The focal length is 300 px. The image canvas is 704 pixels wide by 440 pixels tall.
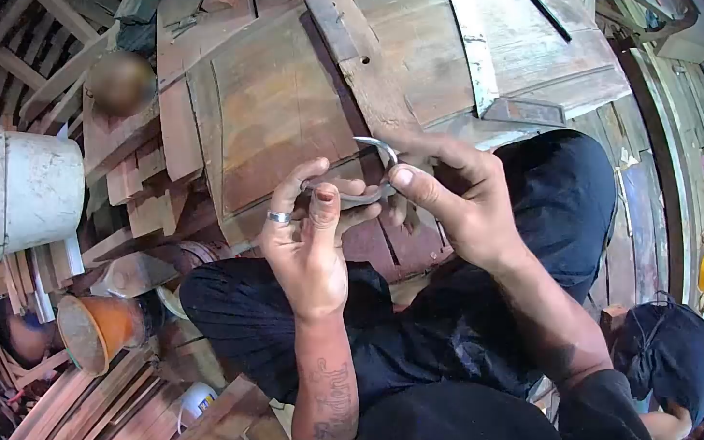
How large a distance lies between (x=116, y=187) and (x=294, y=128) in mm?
496

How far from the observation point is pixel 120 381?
3.274 feet

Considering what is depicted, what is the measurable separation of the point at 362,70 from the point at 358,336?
1.091 feet

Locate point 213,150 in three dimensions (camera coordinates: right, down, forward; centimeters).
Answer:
(-17.2, -9.1, 34.0)

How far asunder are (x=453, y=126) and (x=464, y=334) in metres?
0.230

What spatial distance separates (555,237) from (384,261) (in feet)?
2.428

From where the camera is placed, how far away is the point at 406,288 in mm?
488

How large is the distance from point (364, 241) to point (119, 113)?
0.831m

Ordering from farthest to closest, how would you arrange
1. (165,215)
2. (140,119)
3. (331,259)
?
(165,215), (140,119), (331,259)

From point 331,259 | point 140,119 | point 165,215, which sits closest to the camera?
point 331,259

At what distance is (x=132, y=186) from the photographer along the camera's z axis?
507 mm

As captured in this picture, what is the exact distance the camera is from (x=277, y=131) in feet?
1.033

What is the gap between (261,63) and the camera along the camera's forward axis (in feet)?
1.023

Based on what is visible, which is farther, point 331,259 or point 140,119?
point 140,119

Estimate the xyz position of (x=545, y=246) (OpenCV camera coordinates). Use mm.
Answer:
(220, 25, 285)

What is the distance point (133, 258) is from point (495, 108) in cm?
81.8

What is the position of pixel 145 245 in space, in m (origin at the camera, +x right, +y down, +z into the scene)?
(-0.626, 0.069, 0.748)

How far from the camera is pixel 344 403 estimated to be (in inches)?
11.74

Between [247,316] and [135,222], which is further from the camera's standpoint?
[135,222]

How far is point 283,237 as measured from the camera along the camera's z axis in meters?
0.237

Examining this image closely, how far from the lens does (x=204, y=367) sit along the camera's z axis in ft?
3.816

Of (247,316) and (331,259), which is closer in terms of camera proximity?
(331,259)

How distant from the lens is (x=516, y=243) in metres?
0.223
